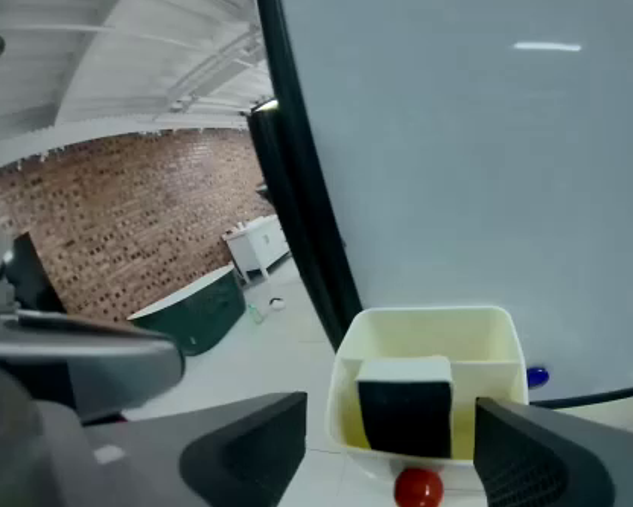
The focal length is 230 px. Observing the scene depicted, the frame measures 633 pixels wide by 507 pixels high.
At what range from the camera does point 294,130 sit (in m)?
0.149

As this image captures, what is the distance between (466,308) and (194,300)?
9.668ft

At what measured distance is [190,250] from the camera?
3485mm

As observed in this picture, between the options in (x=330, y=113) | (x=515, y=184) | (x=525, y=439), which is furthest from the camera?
(x=330, y=113)

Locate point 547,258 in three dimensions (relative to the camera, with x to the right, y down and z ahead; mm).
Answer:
(146, -2, 101)

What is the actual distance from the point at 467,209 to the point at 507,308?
0.267 feet

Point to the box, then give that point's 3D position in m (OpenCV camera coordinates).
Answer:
(492,343), at (0.122, 0.063, 0.122)

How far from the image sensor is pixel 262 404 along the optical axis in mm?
69

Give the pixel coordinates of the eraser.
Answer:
[405, 410]

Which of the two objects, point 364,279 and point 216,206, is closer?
point 364,279

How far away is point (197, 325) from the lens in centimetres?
255.6

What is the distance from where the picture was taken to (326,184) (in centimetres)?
15.7

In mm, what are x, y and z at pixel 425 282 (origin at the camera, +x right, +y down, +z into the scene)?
(77, 20, 150)

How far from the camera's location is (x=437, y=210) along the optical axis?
0.130m

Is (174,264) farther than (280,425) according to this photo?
Yes

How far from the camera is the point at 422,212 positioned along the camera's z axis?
13.5 centimetres

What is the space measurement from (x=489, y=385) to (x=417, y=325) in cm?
6.6

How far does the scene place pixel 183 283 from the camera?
10.835ft

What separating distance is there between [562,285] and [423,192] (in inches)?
4.75
